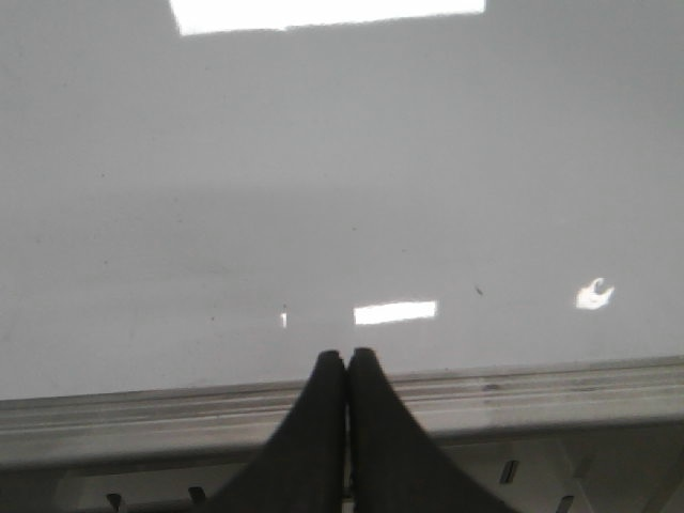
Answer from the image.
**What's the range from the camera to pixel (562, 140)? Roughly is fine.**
Approx. 18cm.

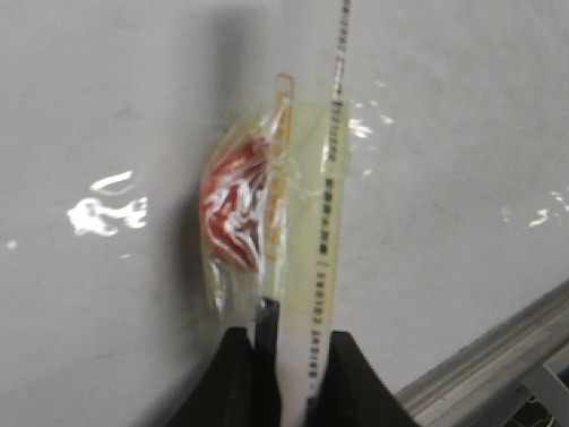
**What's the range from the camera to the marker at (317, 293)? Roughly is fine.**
Approx. 10cm.

